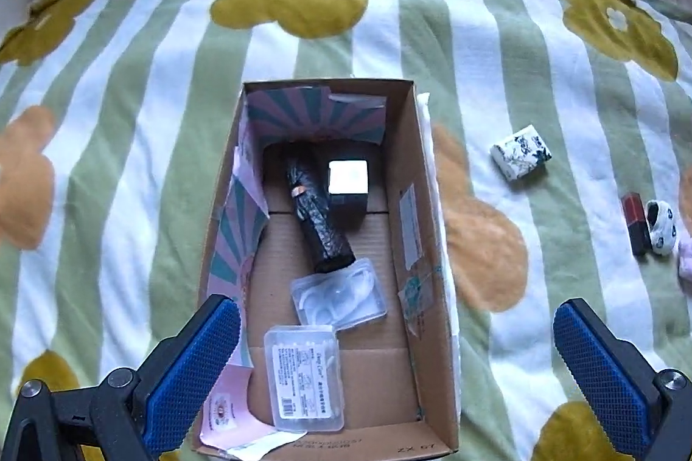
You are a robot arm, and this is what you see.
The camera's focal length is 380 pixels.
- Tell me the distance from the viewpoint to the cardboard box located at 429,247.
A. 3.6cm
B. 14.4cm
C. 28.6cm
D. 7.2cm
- C. 28.6cm
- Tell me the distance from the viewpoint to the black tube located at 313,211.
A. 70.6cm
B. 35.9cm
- B. 35.9cm
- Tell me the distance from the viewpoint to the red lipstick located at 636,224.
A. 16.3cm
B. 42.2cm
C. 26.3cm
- B. 42.2cm
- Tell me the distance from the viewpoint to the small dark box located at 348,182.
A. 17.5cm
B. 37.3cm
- B. 37.3cm
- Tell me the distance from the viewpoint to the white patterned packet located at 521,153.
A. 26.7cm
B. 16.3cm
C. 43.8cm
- C. 43.8cm
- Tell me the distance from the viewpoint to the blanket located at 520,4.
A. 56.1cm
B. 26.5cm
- A. 56.1cm
